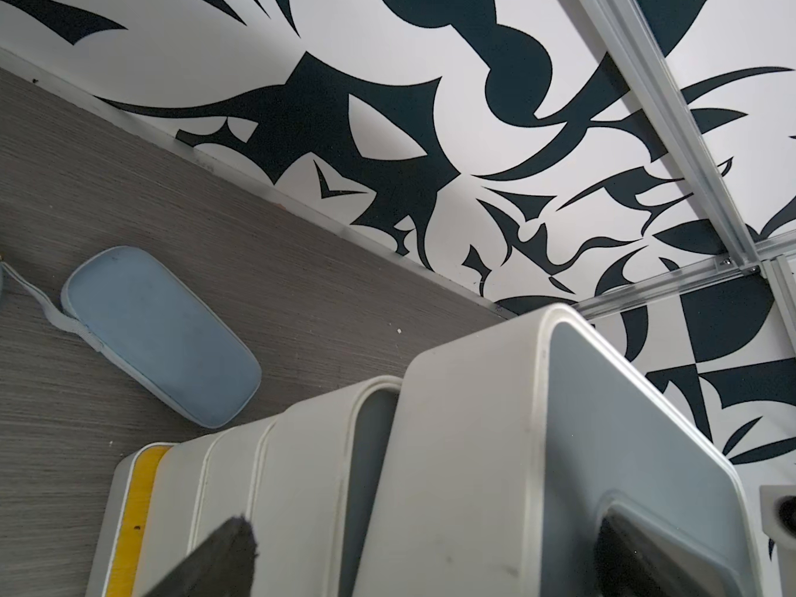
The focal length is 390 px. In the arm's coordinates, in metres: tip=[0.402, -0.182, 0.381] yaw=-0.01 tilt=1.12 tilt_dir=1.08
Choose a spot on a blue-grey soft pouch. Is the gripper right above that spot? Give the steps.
Blue-grey soft pouch: pixel (156, 334)
Where the gripper would land: (418, 541)
Gap right in the picture ≈ -0.020 m
Gap up in the picture ≈ 0.147 m
Picture right, in the arm's axes = (cos(yaw), sin(yaw)) = (cos(-0.01), sin(-0.01)) = (1.000, -0.010)
Picture up, in the arm's axes = (-sin(yaw), cos(yaw)) = (0.010, 1.000)
Move = gap right · picture right + gap up · picture up = -0.020 · (1.000, -0.010) + 0.147 · (0.010, 1.000) = (-0.019, 0.147) m
New position = tip + move = (0.402, -0.182) + (-0.019, 0.147) = (0.383, -0.035) m
Distance to move = √((-0.019)² + 0.147²) = 0.148 m
Lined up (within 0.02 m)? 0.148 ≥ 0.02, so no
